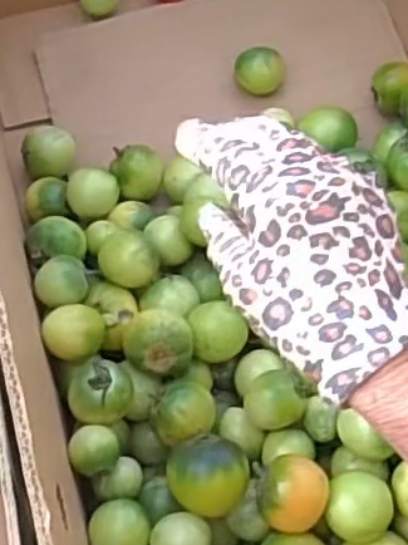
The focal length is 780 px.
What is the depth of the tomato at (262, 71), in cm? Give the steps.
Opposite edges: (233, 71), (285, 71)
Actual size ~ 4.1 cm
Size in pixels = 285 - 233 = 52 px
Depth = focal length * actual size / size in pixels = 780 * 4.1 / 52 = 61.5 cm
